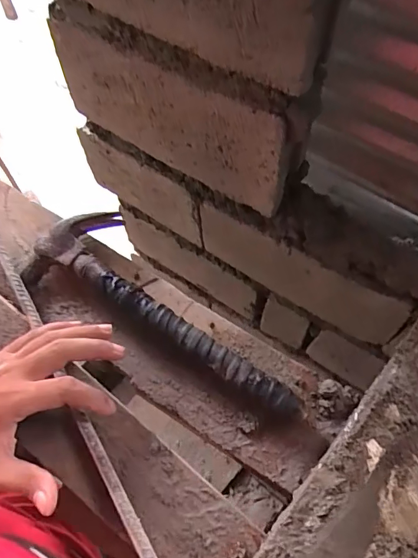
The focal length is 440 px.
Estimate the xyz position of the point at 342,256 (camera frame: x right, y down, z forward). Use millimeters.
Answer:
(201, -34, 657)

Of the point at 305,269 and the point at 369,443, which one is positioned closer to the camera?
the point at 369,443

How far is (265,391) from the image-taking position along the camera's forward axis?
398 mm

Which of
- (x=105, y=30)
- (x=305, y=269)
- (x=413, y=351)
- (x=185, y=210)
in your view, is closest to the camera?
(x=413, y=351)

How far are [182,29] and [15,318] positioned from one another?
1.214 ft

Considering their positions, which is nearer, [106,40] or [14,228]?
[14,228]

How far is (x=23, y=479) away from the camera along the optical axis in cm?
32.7

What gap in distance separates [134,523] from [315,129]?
62.1 cm

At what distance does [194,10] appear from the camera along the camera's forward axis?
47.7 cm

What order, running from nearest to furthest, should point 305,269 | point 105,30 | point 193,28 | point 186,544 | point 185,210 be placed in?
point 186,544, point 193,28, point 105,30, point 305,269, point 185,210

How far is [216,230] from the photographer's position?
82.0 cm

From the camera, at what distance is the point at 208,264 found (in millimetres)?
955

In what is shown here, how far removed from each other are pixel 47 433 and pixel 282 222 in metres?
0.451

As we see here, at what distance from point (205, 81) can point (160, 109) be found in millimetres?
136

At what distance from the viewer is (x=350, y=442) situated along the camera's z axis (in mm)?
377

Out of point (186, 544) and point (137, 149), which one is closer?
point (186, 544)

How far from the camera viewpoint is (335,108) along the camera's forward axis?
2.194 feet

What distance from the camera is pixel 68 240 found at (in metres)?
0.475

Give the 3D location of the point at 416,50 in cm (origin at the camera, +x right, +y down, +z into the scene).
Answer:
(27.5, -30.3, 58.2)

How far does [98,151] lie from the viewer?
0.840 metres

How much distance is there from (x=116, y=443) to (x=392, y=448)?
244 millimetres

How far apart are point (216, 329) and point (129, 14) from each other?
0.383 metres

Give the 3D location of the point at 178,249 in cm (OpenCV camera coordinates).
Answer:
(-6.6, -6.5, 98.4)
